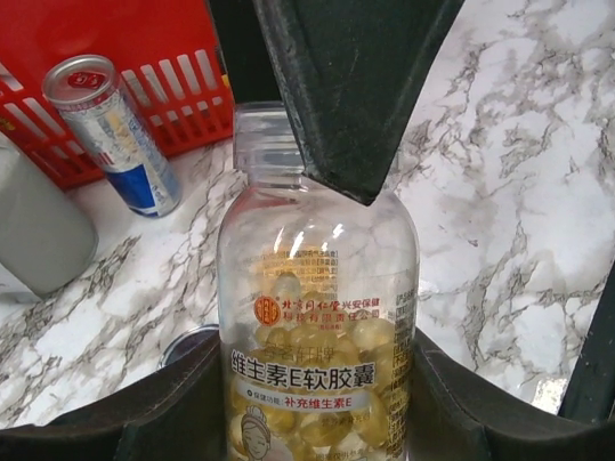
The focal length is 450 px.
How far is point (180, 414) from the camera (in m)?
0.089
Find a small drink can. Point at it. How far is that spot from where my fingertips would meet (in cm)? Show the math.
Where the fingertips would meet: at (321, 335), depth: about 14.9 cm
Small drink can: at (111, 130), depth: about 33.0 cm
Forward = object depth - fingertip depth = 33.0 - 14.9 = 18.1 cm
Right of the fingertips: about -16.5 cm
Down from the fingertips: about -13.0 cm
Distance = sqrt(forward^2 + right^2 + down^2) = sqrt(18.1^2 + (-16.5)^2 + (-13.0)^2) = 27.7 cm
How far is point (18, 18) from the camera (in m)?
0.295
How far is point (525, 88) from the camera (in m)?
0.475
